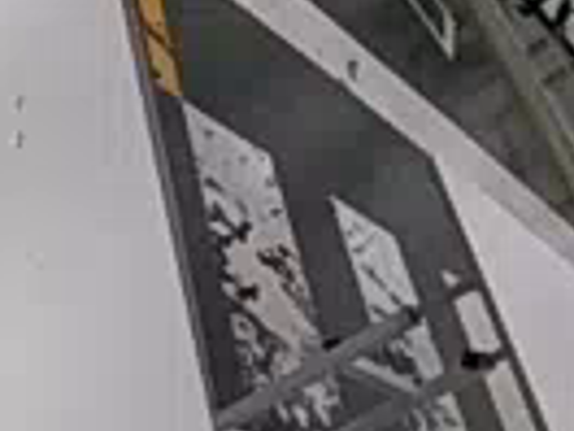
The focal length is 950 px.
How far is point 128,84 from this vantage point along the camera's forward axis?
77.4cm

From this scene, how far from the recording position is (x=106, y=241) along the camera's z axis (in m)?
0.627

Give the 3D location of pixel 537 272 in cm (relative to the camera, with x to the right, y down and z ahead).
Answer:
(39.4, 9.0, 155.7)

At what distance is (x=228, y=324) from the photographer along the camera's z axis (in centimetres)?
219.1

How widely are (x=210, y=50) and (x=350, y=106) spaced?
967 mm

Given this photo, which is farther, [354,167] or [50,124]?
[354,167]

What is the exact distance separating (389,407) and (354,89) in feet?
7.619

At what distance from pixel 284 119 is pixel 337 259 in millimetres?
548

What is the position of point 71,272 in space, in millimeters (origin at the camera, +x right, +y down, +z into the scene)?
(-135, 35, 577)

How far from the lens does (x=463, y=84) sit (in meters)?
5.975

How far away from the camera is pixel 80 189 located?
2.087ft

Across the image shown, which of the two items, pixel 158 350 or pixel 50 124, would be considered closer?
pixel 158 350

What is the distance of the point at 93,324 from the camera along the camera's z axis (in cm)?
56.7

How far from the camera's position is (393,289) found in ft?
10.288

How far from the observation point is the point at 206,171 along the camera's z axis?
2.518 meters

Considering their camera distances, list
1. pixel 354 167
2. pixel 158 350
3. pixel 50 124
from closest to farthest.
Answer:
pixel 158 350 → pixel 50 124 → pixel 354 167

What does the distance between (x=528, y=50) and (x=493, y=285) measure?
6.542 meters

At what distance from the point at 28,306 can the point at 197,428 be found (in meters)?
0.138

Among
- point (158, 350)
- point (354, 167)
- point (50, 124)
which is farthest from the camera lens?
point (354, 167)

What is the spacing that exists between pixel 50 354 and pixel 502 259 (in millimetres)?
1008

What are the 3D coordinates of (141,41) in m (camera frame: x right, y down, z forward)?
(-0.414, -0.489, 2.619)

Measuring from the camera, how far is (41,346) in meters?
0.519
